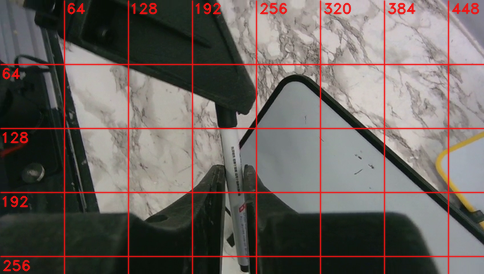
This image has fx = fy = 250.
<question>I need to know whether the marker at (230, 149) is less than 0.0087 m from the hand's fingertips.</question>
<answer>No</answer>
